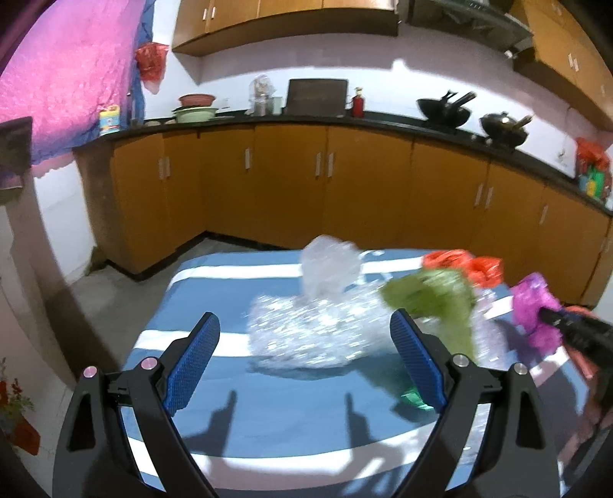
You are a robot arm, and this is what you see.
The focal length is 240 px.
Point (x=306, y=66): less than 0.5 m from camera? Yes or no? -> no
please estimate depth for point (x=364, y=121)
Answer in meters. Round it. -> 0.89 m
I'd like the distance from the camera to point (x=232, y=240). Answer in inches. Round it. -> 58 in
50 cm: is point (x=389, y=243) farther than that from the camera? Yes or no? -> yes
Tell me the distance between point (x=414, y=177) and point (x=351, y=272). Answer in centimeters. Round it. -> 91 cm
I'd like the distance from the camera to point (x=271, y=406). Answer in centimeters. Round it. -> 17 cm
